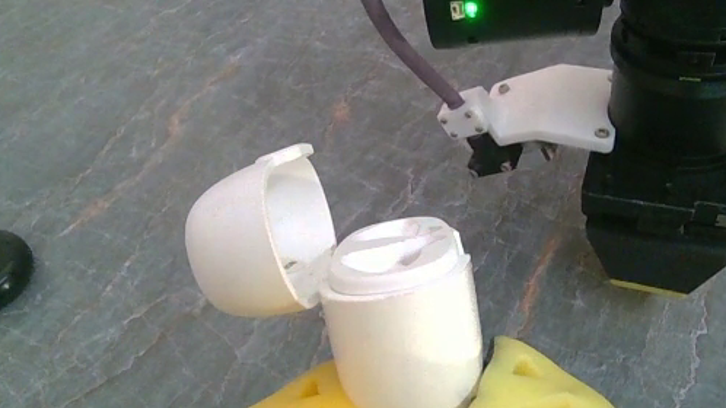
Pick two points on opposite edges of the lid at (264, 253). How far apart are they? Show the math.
Physical size: about 1.9 cm
Edge pixels: (241, 171), (281, 312)
Size in the image = sqrt((281 - 241)^2 + (312 - 171)^2) = 147 px
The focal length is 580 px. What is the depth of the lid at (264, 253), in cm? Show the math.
Distance from the camera = focal length * physical size / size in the image = 580 * 1.9 / 147 = 7.5 cm
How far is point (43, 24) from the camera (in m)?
0.473
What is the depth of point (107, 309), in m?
0.301
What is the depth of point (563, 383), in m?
0.074
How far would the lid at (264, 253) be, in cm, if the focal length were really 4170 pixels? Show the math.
Distance from the camera = focal length * physical size / size in the image = 4170 * 1.9 / 147 = 53.9 cm
